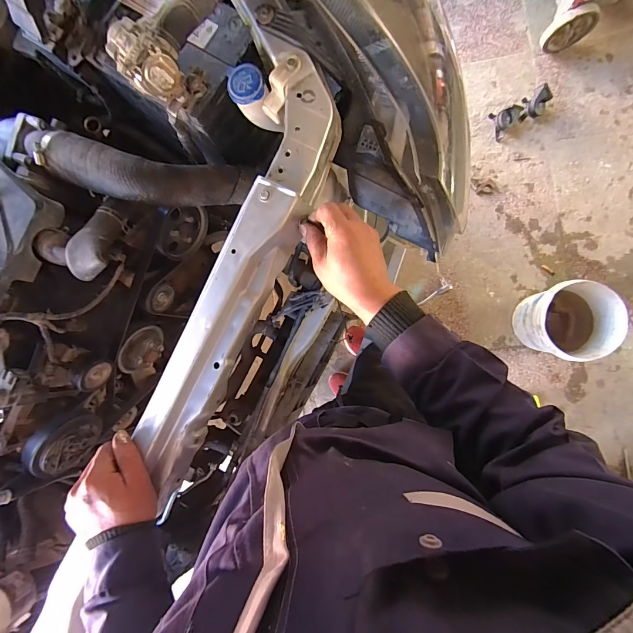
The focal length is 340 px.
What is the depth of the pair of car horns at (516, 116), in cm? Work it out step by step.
Endpoints: (494, 127), (553, 95)
Real size ≈ 27.1 cm
Apparent size = sqrt((553 - 494)^2 + (127 - 95)^2) = 67 px
Depth = focal length * real size / apparent size = 340 * 27.1 / 67 = 137.5 cm
